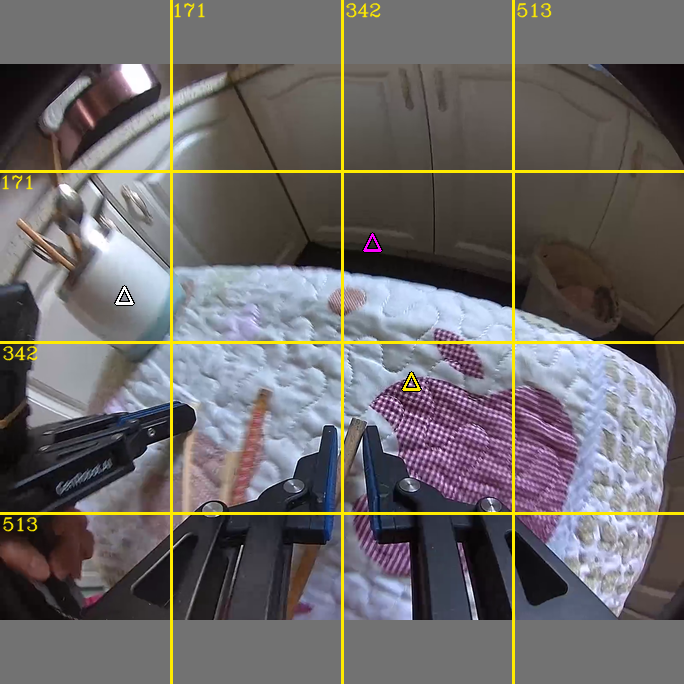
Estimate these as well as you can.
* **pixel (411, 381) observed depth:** 14.2 cm.
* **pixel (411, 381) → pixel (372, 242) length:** 78.8 cm.
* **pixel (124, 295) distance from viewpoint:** 16.7 cm.
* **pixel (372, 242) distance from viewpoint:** 80.4 cm.
